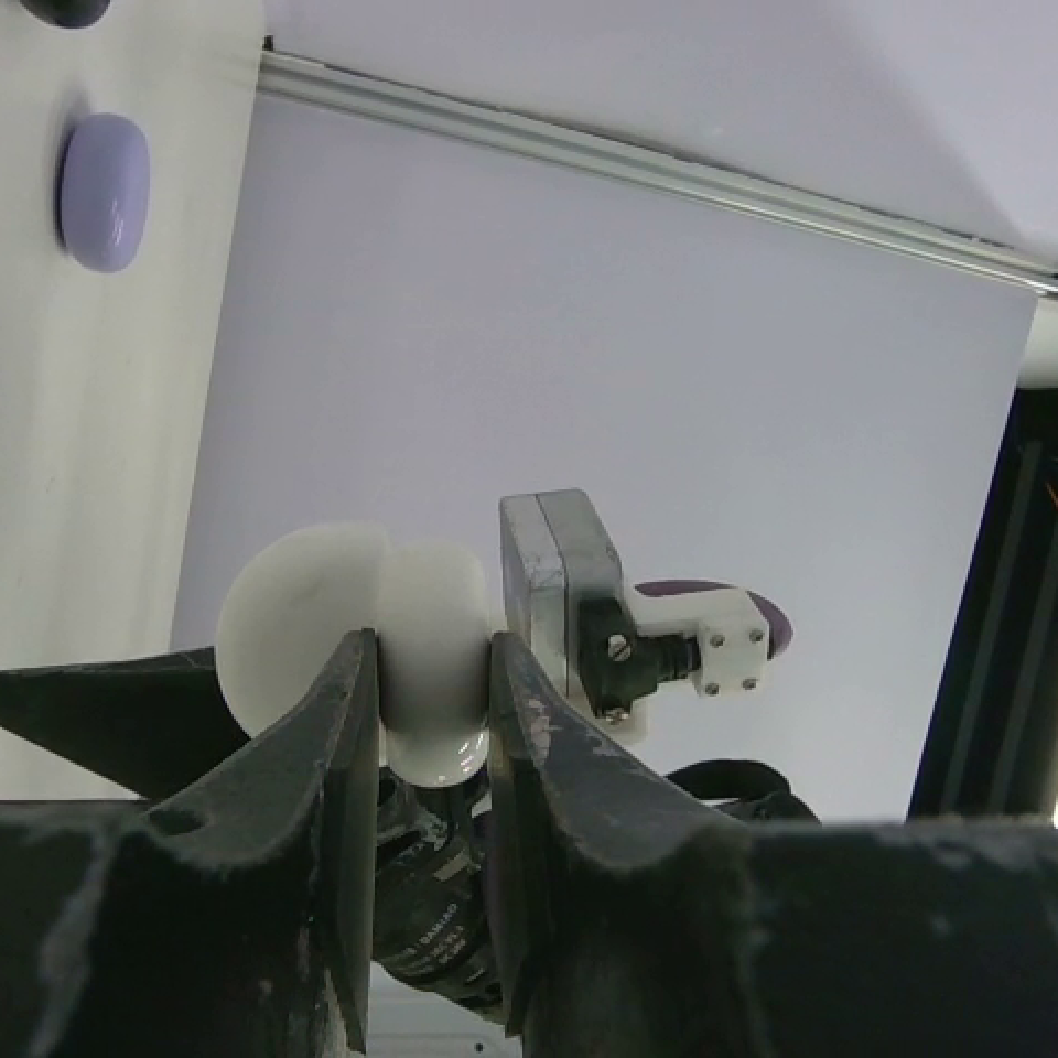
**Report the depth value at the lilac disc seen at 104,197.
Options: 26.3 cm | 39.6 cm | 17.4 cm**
26.3 cm

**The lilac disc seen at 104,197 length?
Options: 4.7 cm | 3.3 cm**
4.7 cm

